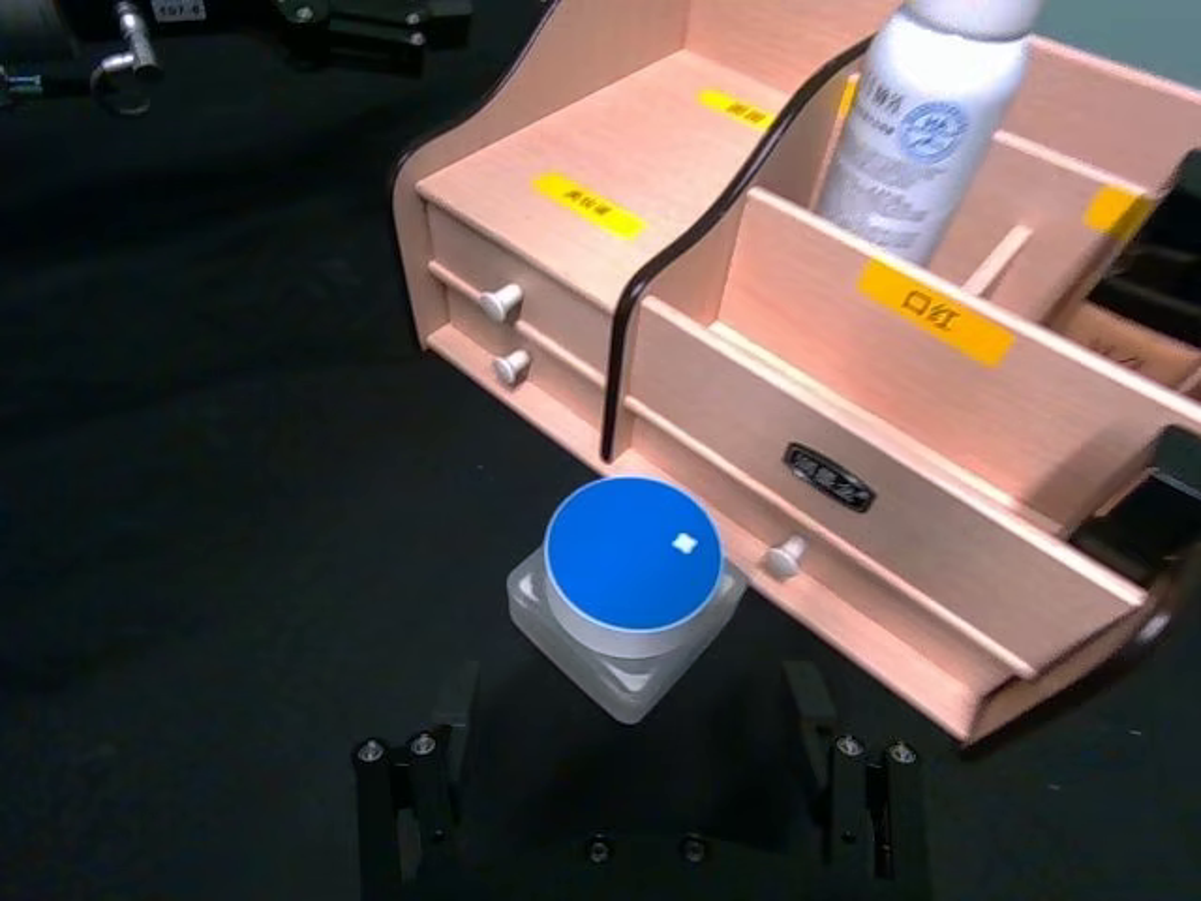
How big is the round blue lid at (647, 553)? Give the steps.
Actual size ≈ 5.2 cm
Edge pixels: (547, 553), (721, 553)
Size in pixels = 721 − 547 = 174 px
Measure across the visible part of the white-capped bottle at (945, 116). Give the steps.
Actual size ≈ 4.2 cm
Edge pixels: (862, 76), (991, 138)
Size in pixels = √((991 − 862)² + (138 − 76)²) = 143 px
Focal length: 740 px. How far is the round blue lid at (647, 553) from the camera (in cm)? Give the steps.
Depth = focal length × actual size ÷ size in pixels = 740 × 5.2 ÷ 174 = 22.1 cm
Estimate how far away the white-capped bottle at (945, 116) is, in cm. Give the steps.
Depth = focal length × actual size ÷ size in pixels = 740 × 4.2 ÷ 143 = 21.7 cm
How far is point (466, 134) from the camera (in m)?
0.288
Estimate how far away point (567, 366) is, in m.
0.293
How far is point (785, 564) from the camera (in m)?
0.258
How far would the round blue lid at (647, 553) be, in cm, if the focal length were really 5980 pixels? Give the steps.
Depth = focal length × actual size ÷ size in pixels = 5980 × 5.2 ÷ 174 = 178.7 cm
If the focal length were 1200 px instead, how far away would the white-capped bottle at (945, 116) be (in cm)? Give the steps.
Depth = focal length × actual size ÷ size in pixels = 1200 × 4.2 ÷ 143 = 35.2 cm
